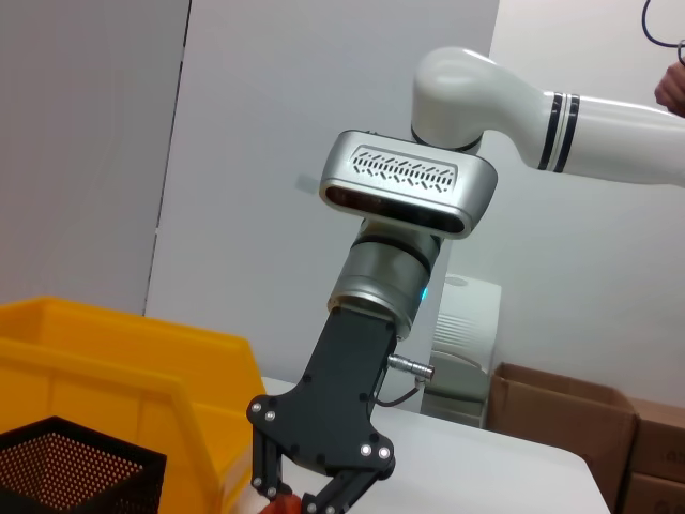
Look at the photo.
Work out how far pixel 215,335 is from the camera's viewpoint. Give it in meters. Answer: Its depth is about 0.541 meters.
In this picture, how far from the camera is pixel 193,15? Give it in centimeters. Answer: 86.4 centimeters.
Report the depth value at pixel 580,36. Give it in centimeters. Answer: 261.9 centimeters or so.
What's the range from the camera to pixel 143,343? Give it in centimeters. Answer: Close to 54.5 centimeters.
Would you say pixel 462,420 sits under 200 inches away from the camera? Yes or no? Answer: Yes.
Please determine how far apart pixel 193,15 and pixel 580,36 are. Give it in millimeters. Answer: The distance is about 2180 millimeters.
